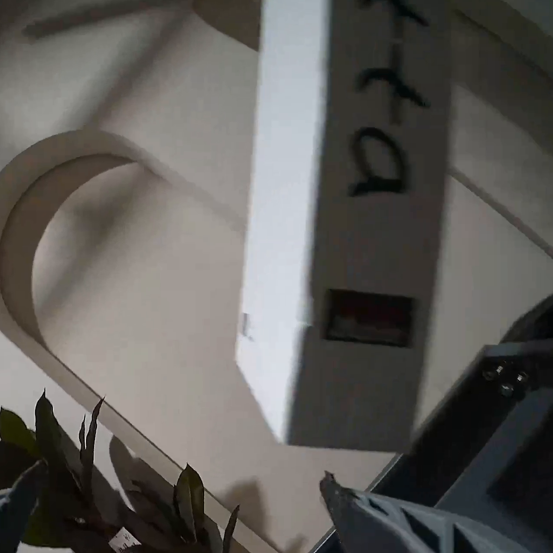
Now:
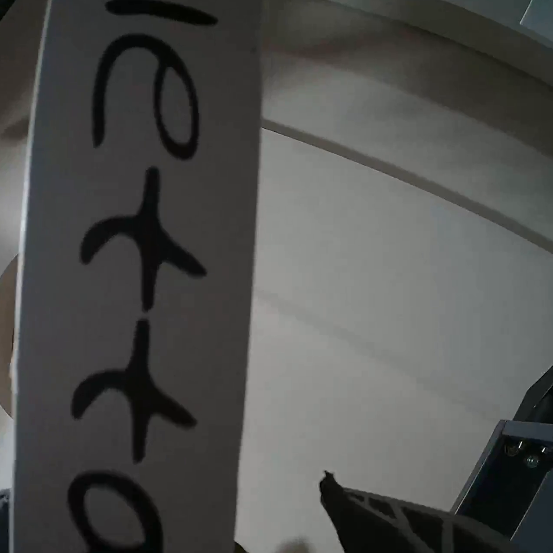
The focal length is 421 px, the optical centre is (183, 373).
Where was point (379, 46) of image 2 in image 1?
hidden
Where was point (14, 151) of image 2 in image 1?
[33, 48]
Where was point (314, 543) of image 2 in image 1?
[266, 488]
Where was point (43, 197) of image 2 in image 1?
moved
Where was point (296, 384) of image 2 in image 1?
hidden
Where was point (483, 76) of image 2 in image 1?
[515, 74]
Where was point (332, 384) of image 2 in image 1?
hidden
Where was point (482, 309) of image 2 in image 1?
[468, 291]
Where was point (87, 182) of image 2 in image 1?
moved
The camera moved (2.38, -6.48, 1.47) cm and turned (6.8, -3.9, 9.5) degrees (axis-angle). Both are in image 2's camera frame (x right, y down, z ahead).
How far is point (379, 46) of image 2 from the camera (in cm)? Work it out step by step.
In image 1: hidden, so can't triangulate
Estimated depth ~ 141.9 cm
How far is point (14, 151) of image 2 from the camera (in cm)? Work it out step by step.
In image 1: (33, 48)
Lens distortion: too large to triangulate
Estimated depth ~ 159.4 cm
